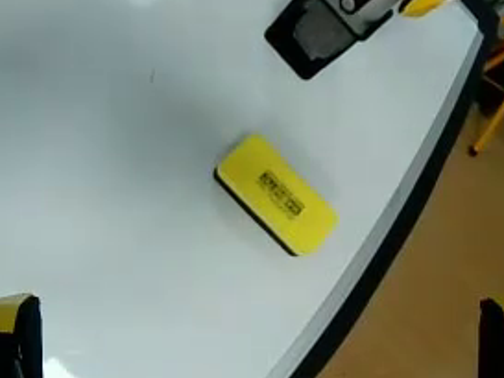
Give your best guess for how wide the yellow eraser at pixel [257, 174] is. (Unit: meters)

0.052m

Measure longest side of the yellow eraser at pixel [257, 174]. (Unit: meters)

0.109m

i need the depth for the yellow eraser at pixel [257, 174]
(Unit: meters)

0.324m

